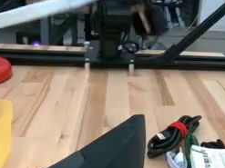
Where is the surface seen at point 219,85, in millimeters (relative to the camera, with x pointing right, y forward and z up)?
(251, 665, -5)

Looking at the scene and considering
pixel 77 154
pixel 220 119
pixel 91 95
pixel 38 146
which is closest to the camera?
pixel 77 154

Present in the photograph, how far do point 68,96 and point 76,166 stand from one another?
53.9 cm

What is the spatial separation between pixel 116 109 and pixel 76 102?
0.268ft

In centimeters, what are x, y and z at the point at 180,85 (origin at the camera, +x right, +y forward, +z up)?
(15.4, 66.3, -0.4)

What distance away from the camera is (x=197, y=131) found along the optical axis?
47.4 cm

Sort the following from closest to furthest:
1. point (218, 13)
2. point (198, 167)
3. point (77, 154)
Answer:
1. point (77, 154)
2. point (198, 167)
3. point (218, 13)

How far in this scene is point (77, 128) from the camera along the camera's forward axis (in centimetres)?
49.1

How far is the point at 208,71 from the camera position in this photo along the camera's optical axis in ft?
2.51

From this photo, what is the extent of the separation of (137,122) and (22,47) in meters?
0.83

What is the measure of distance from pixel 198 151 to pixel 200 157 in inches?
0.47

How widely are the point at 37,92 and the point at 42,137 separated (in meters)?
0.17

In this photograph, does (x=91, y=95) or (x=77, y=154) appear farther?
(x=91, y=95)

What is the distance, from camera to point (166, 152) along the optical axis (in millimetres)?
402

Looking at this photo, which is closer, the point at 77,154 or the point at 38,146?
the point at 77,154

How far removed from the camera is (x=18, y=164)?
0.41 m

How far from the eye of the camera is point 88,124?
0.50 metres

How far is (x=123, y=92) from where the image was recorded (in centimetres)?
62.7

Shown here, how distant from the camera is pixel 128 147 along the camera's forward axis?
8.6cm

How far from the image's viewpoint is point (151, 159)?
40.9 centimetres

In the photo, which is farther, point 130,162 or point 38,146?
point 38,146

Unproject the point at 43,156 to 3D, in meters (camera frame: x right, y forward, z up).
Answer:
(-0.088, 0.423, -0.096)

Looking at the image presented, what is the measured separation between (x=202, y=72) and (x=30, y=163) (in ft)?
1.65
